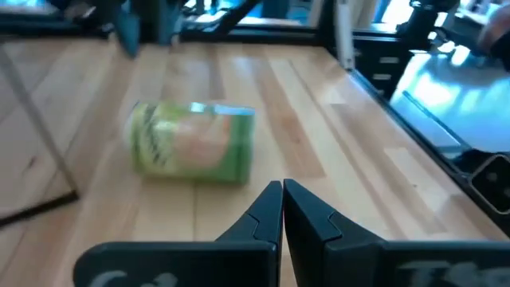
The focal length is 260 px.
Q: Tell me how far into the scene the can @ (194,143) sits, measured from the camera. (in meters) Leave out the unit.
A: 0.208
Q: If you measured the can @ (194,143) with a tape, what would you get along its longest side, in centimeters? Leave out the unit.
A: 10.3
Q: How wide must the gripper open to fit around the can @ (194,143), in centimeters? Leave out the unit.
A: 6.7
